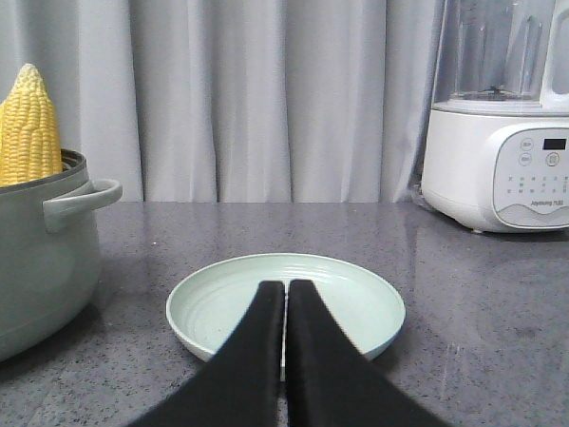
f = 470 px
Between the pale green ridged plate at <364, 307> and the spot at pixel <490, 233>, the one closer to the camera is the pale green ridged plate at <364, 307>.
In camera coordinates, the spot at pixel <278, 135> has a depth of 772 mm.
distance from the pale green ridged plate at <364, 307> to the spot at pixel <332, 63> is roughly 474 mm
Between the spot at pixel <42, 290> and the spot at pixel <109, 63>, the one closer to the camera is the spot at pixel <42, 290>.
Of the two, the spot at pixel <296, 295> and the spot at pixel <210, 30>, the farther is the spot at pixel <210, 30>.
The actual distance between the spot at pixel <42, 290> and the spot at pixel <296, 295> is close to 298 mm.
The depth of the spot at pixel <332, 63> is 762 mm.
The distance separating the spot at pixel <210, 30> and the spot at pixel <109, 63> is roughly 163 mm.
